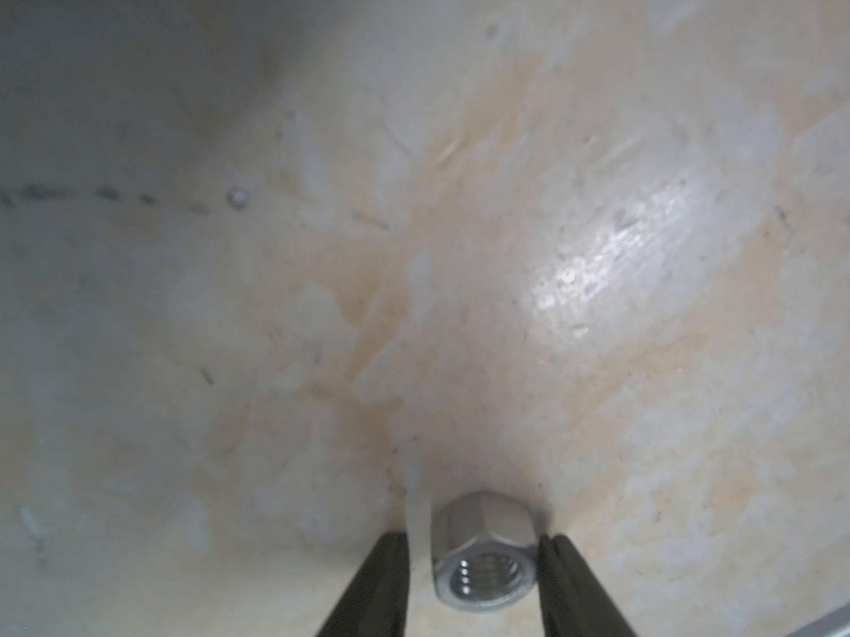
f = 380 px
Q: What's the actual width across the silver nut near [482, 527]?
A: 23 mm
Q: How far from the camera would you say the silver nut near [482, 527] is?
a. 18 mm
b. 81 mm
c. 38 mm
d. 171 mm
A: b
